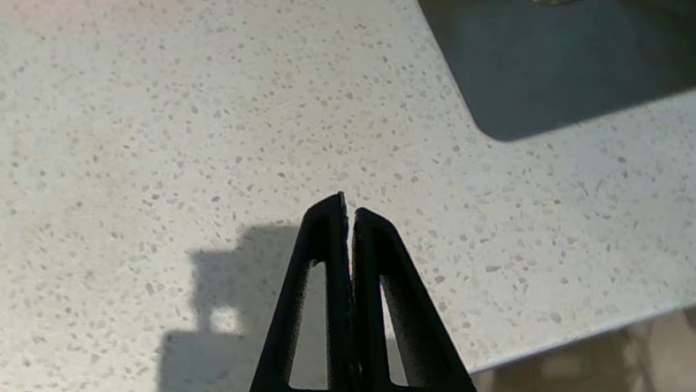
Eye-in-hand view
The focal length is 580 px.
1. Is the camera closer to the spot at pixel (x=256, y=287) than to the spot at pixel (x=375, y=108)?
yep
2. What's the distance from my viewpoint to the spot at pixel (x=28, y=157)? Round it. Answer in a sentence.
The depth at the spot at pixel (x=28, y=157) is 29 cm.
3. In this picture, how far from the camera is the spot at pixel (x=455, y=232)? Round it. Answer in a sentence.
The spot at pixel (x=455, y=232) lies at roughly 29 cm from the camera.
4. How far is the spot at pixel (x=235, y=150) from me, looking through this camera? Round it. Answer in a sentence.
Measured from the camera, the spot at pixel (x=235, y=150) is 30 cm away.
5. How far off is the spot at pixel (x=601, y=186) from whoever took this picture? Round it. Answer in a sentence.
The depth of the spot at pixel (x=601, y=186) is 30 cm.
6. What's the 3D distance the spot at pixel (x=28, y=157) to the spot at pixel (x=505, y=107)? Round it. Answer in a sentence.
Measured in 3D, the distance from the spot at pixel (x=28, y=157) to the spot at pixel (x=505, y=107) is 25 cm.
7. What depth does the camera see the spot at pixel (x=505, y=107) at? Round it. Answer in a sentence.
The distance between the lens and the spot at pixel (x=505, y=107) is 32 cm.
